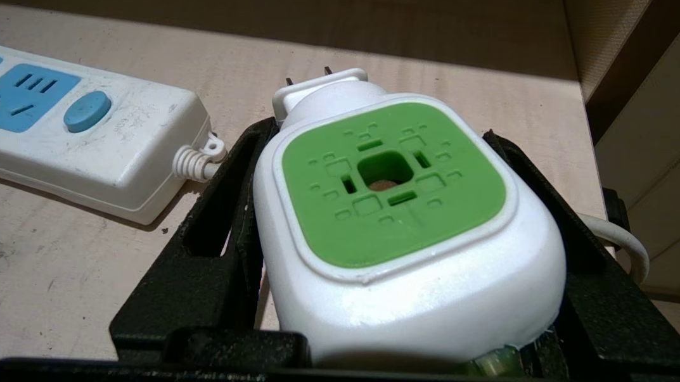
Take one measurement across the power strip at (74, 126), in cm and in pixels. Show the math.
Real span ≈ 5.6 cm
Edges: (58, 195), (88, 68)
Apparent span = √((88 - 58)² + (195 - 68)²) = 130 px
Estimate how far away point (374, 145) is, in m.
0.08
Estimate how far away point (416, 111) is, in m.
0.09
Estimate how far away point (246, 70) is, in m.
0.22
